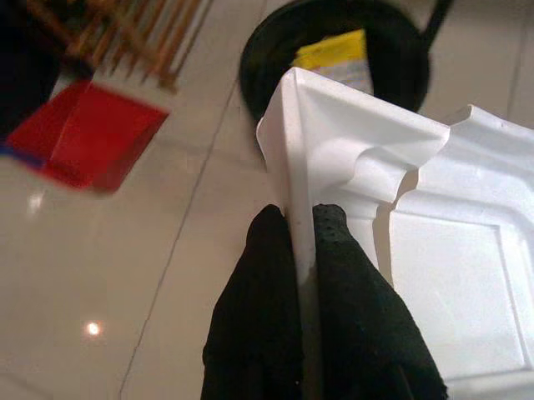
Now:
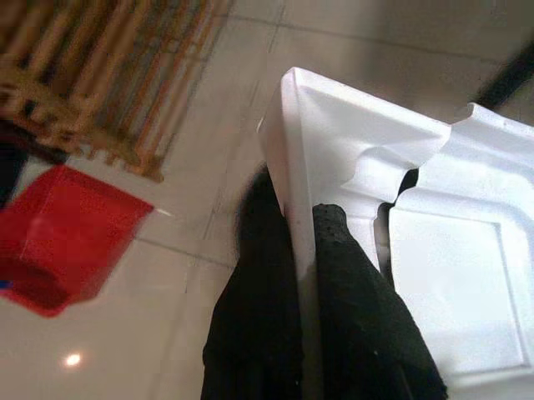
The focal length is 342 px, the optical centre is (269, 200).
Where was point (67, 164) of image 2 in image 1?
[92, 82]
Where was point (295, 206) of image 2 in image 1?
moved
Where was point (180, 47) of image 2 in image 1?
out of view
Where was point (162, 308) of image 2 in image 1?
[177, 202]
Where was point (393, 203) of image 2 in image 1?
moved
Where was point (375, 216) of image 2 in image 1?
moved
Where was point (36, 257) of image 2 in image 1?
[63, 162]
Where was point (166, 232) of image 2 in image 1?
[180, 137]
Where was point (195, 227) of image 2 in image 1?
[207, 131]
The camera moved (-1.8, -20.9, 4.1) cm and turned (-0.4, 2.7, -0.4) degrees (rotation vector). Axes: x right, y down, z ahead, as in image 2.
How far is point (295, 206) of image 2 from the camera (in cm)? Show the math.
In image 1: it moved, so can't triangulate
Depth: about 7.2 cm
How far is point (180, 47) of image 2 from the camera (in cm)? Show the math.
In image 1: out of view, so can't triangulate
Depth: about 72.4 cm
